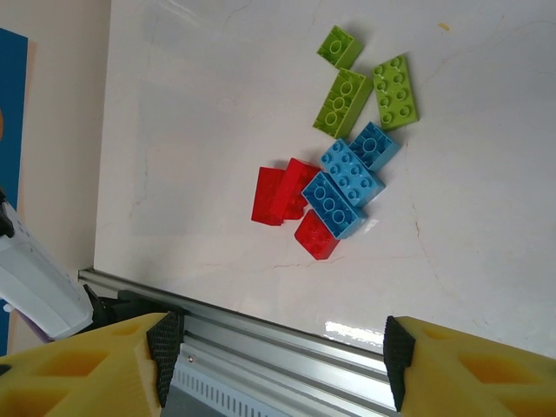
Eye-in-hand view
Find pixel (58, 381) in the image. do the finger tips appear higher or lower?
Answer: Higher.
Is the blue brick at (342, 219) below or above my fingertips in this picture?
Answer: Above.
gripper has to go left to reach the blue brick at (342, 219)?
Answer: No
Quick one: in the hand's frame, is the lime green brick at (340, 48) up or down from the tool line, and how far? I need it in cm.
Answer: 6.3 centimeters up.
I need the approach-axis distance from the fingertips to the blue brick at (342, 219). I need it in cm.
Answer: Approximately 22.3 centimeters.
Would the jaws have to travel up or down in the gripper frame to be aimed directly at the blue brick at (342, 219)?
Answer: Down.
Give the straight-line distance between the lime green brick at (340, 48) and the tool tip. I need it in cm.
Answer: Approximately 31.4 centimeters.
